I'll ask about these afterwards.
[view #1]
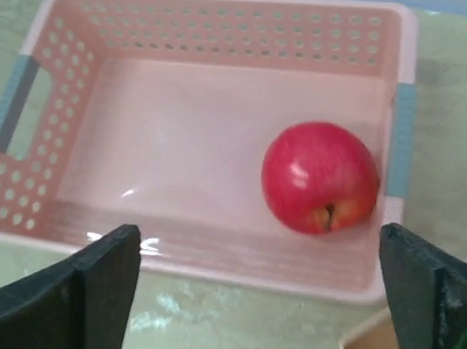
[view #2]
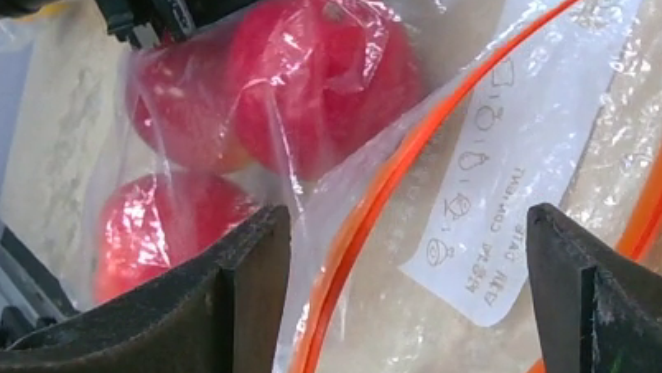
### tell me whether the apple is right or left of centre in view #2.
left

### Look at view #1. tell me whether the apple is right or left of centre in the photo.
right

